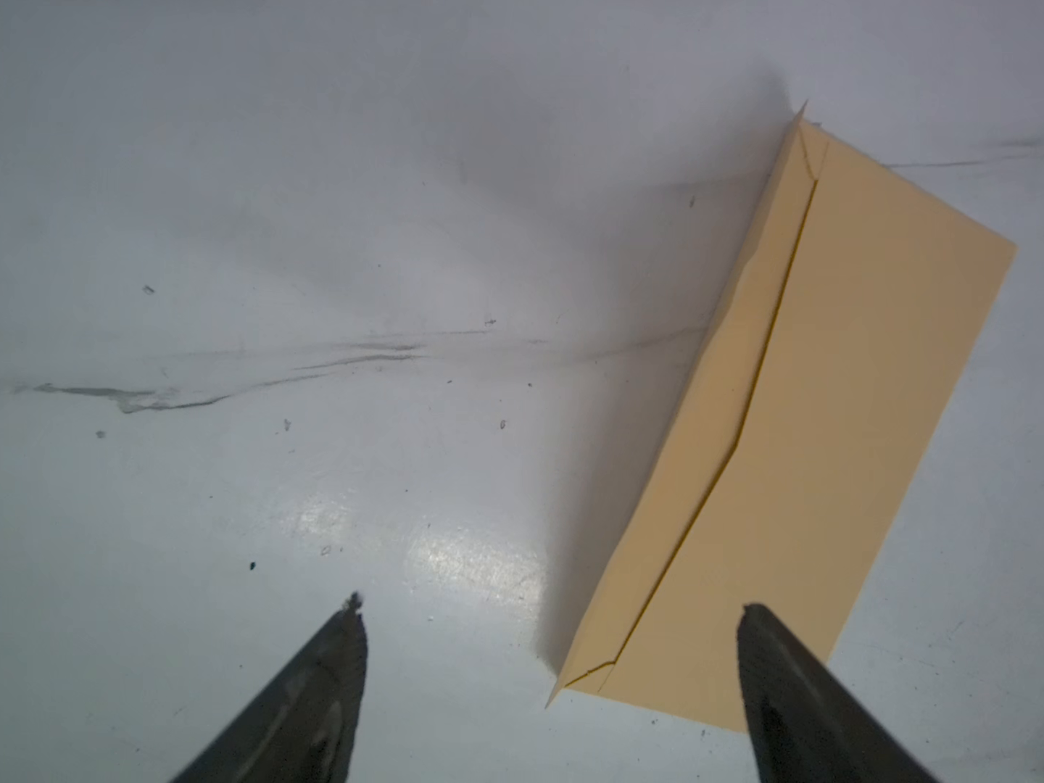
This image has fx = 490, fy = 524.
Input: length the envelope seen at (864,283) please
I need it in m. Reply in plain English.
Output: My estimate is 0.228 m.
Input: Could you estimate how far the envelope seen at (864,283) is from the camera? I need it in m. Reply in plain English.
Output: 0.192 m, roughly.
